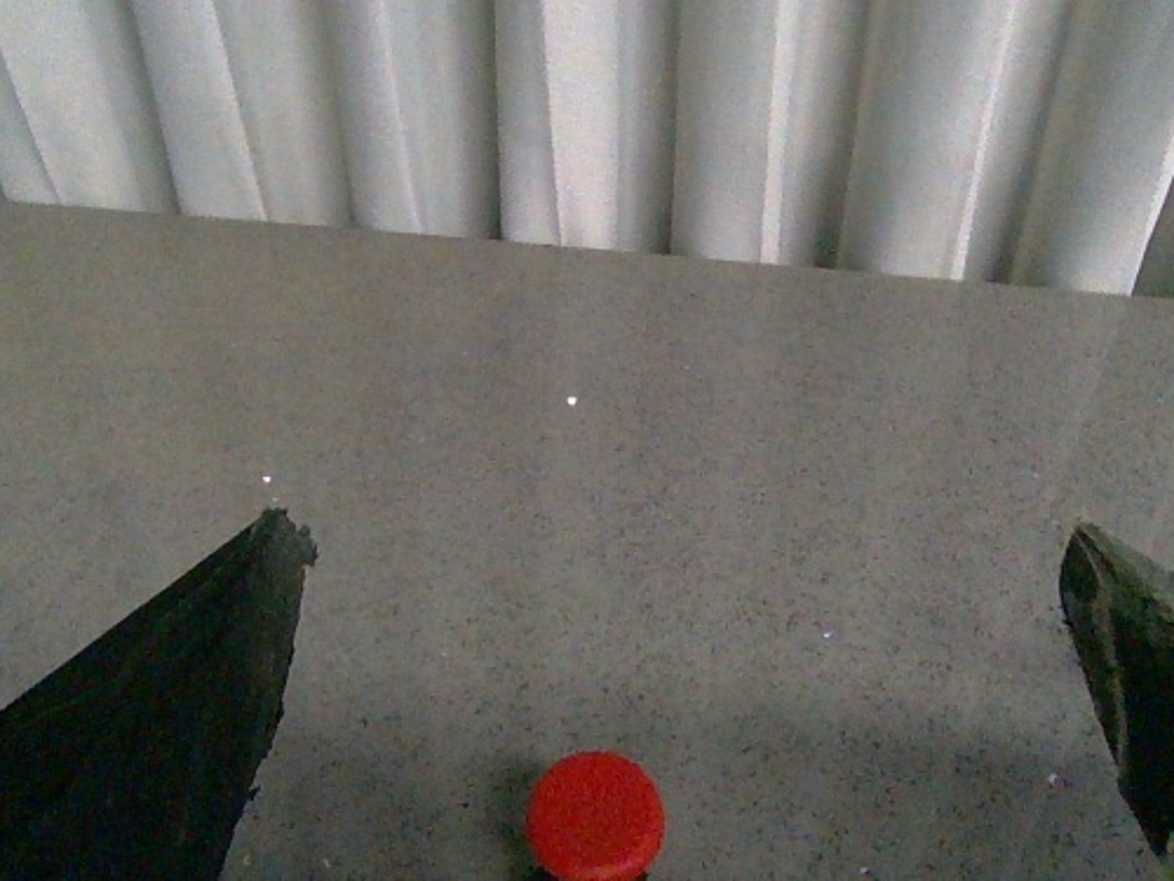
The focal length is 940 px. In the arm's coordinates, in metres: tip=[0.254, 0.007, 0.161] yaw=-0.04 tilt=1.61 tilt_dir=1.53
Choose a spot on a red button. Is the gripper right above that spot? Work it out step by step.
Red button: at (597, 821)
Going straight down, the gripper lands: below the image
Gap right in the image ~ -0.001 m
Gap up in the image ~ 0.086 m
Image right, in the arm's axes = (cos(yaw), sin(yaw)) = (cos(-0.04), sin(-0.04)) = (0.999, -0.040)
Image up, in the arm's axes = (-sin(yaw), cos(yaw)) = (0.040, 0.999)
Move = gap right * image right + gap up * image up = -0.001 * (0.999, -0.040) + 0.086 * (0.040, 0.999) = (0.002, 0.086) m
Target = tip + move = (0.254, 0.007) + (0.002, 0.086) = (0.256, 0.093) m
Distance to move = sqrt(0.002**2 + 0.086**2) = 0.086 m
Lined up (within 0.02 m)? 0.086 >= 0.02, so no
